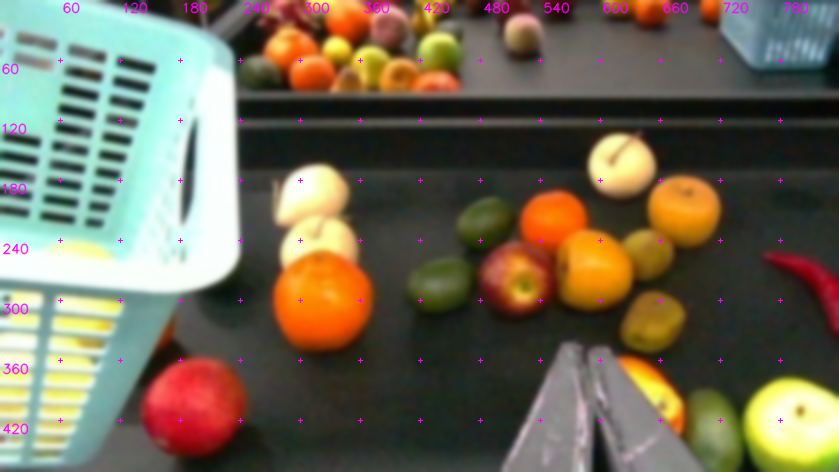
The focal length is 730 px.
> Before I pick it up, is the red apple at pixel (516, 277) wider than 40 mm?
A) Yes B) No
A
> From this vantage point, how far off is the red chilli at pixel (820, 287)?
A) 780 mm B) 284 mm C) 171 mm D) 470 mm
A
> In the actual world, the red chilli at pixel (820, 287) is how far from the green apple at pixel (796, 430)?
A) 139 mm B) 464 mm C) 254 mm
C
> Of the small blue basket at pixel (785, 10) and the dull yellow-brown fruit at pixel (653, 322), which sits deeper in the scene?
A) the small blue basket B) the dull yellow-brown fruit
A
